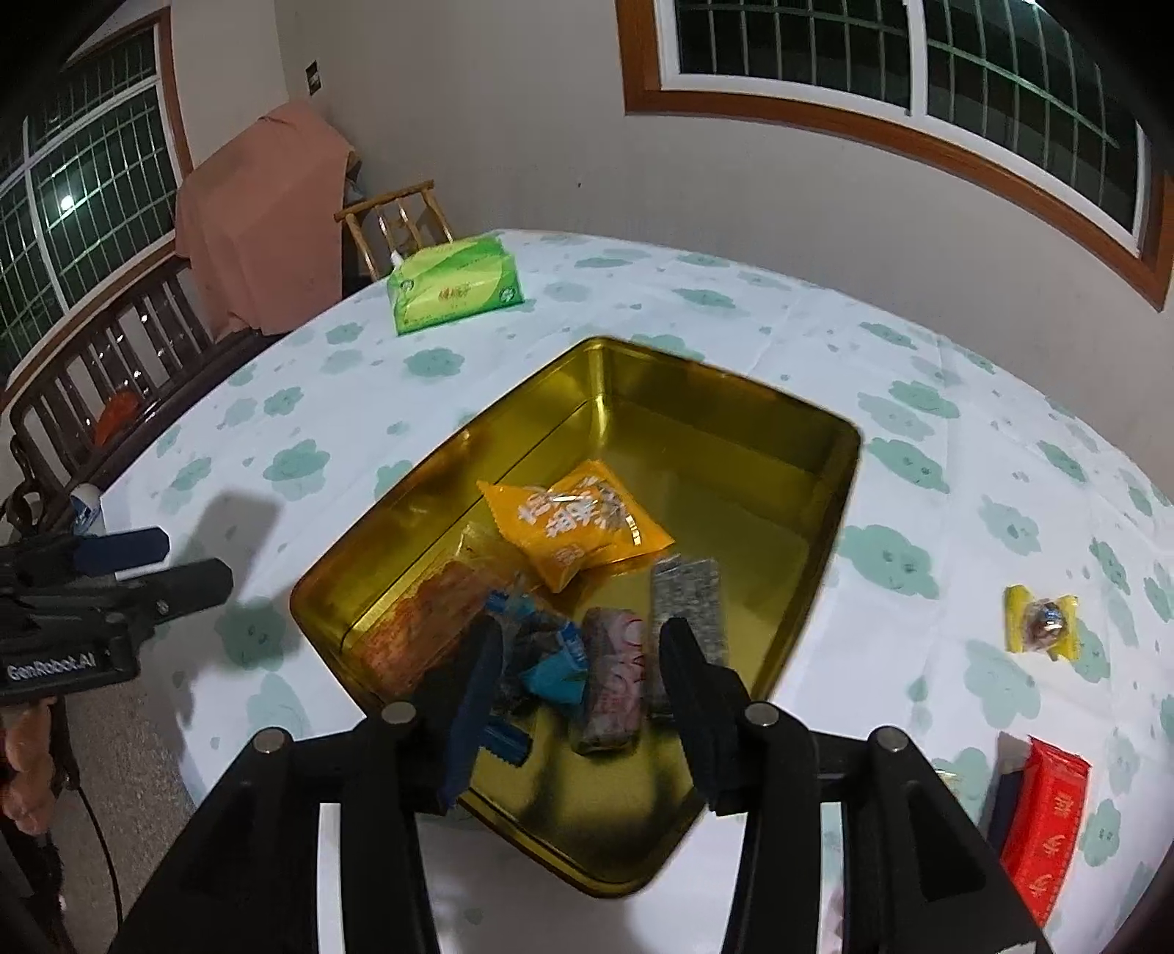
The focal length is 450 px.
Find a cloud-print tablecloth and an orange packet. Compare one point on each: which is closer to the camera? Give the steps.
Cloud-print tablecloth: at (954, 456), depth: about 24.5 cm
Orange packet: at (580, 522), depth: about 20.7 cm
Comparison: 20.7 < 24.5
Closer: orange packet
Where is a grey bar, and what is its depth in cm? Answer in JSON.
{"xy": [687, 599], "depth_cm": 16.2}
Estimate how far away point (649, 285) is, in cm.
44.0
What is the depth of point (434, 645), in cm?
17.6
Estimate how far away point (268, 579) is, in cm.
22.8
